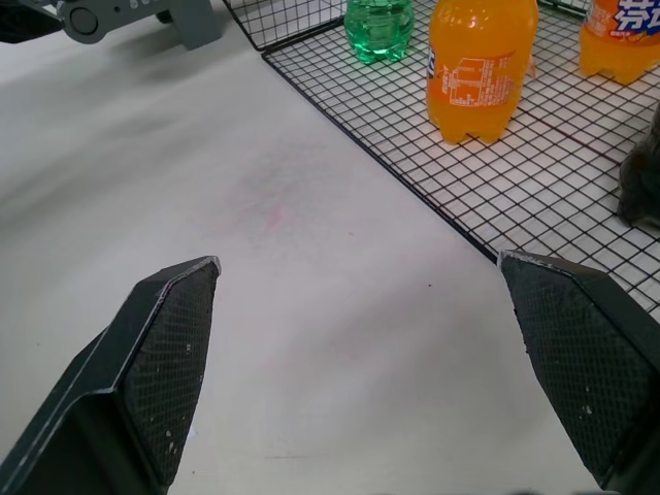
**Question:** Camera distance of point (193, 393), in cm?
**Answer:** 8.0 cm.

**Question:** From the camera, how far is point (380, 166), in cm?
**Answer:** 28.9 cm.

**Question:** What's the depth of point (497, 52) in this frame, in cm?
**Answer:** 22.1 cm.

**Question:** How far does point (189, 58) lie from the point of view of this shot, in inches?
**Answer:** 16.4 in.

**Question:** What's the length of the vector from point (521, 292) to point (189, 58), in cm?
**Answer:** 42.6 cm.

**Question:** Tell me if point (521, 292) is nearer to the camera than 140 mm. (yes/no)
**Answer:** Yes.

